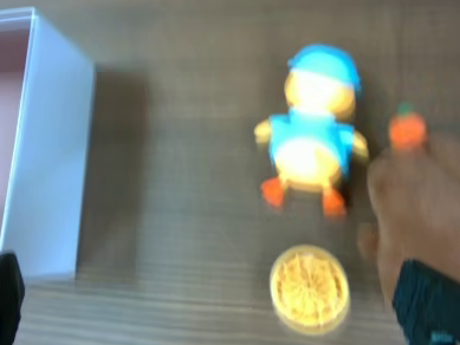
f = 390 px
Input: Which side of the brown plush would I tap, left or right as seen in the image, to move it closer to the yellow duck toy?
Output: right
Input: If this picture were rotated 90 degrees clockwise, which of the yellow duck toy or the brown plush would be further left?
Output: the brown plush
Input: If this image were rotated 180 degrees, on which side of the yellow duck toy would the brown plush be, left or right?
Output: left
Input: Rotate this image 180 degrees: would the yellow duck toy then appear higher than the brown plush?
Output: no
